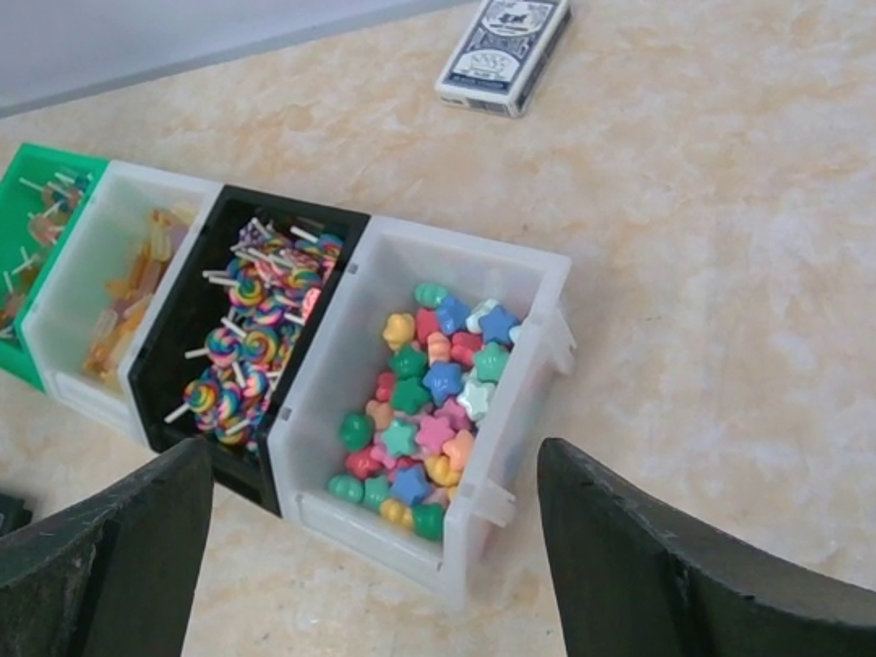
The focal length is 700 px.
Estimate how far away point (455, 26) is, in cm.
53.9
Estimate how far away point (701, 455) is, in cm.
36.2
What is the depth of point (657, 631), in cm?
8.4
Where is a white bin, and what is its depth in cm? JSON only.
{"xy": [409, 253], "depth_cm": 40.9}
